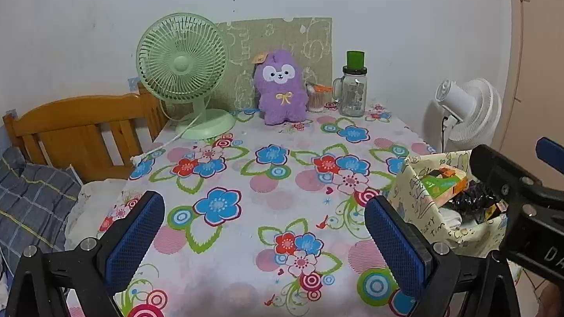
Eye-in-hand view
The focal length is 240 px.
depth order the wooden bed headboard at pixel (67,127) vs the green lid at pixel (355,56) - farther = wooden bed headboard
the purple plush toy at pixel (279,84) width (real) (meters) = 0.124
the green desk fan at pixel (182,51)-the purple plush toy at pixel (279,84) closer to camera = green desk fan
